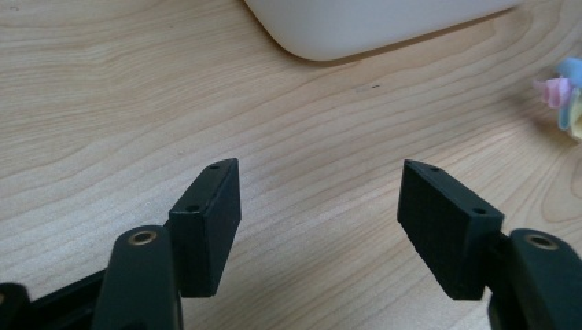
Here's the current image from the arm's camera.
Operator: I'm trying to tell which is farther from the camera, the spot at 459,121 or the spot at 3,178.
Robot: The spot at 459,121
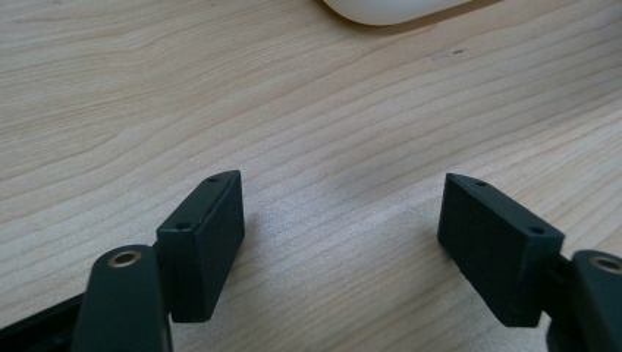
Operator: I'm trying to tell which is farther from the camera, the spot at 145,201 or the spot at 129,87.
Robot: The spot at 129,87
